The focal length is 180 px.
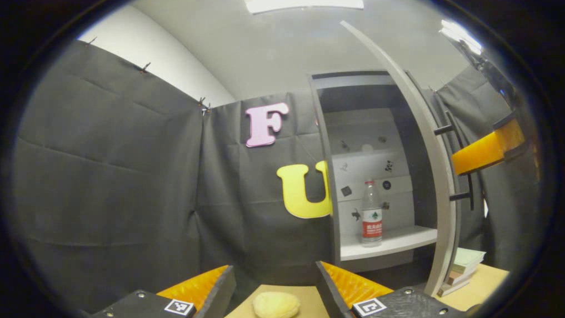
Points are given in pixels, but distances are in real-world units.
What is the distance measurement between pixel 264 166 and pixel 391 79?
831 millimetres

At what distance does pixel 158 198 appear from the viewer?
2.483ft

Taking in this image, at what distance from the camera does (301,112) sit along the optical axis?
1.15 m

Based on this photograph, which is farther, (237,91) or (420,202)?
(237,91)

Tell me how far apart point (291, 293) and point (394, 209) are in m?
0.69

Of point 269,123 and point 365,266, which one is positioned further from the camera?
point 269,123

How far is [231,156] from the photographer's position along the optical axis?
3.604 feet

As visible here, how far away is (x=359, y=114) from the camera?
2.674ft

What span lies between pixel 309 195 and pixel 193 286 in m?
0.85

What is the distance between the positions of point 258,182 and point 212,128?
617 millimetres

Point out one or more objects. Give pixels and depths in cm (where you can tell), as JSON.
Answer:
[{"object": "cabinet", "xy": [328, 164], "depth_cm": 46.0}, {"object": "black handle", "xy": [469, 193]}, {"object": "white shelf", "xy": [392, 243], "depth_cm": 42.6}, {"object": "bottle", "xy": [371, 213], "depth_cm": 46.2}]

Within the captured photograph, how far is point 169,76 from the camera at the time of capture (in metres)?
1.38

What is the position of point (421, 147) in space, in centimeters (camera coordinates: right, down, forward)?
(52.6, -6.9, 52.0)

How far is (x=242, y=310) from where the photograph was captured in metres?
0.49

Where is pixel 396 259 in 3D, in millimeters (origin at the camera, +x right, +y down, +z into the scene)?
(526, 489, 549)

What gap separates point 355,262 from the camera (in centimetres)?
60.2

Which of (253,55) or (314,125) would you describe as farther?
(253,55)

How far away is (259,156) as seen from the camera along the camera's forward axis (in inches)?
41.87
